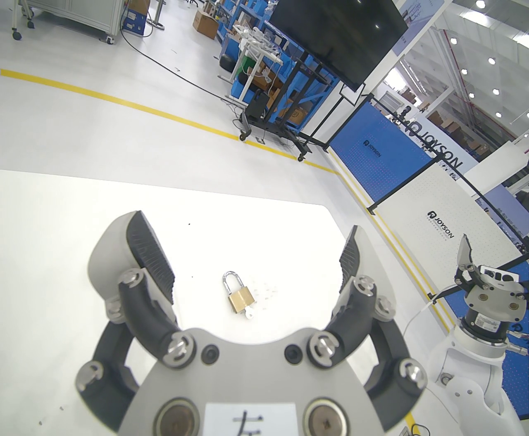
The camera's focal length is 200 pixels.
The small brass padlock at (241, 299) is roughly 42 mm across.
